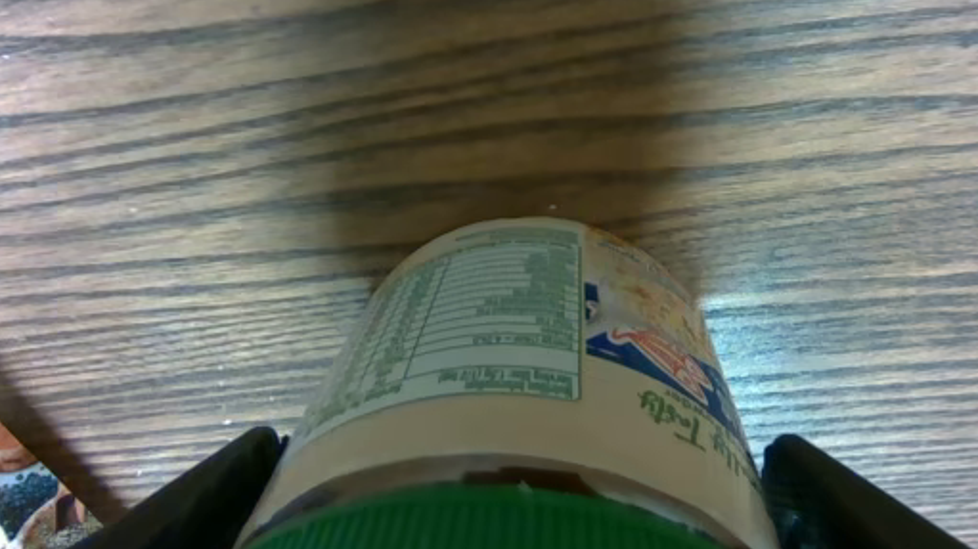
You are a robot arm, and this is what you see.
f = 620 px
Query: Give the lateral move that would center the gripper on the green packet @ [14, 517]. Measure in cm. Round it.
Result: 11 centimeters to the left.
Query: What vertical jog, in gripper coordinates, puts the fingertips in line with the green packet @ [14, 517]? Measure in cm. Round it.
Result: Shift 3 centimeters down.
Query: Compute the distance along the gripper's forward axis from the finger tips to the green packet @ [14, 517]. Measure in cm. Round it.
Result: About 2 centimeters along the axis.
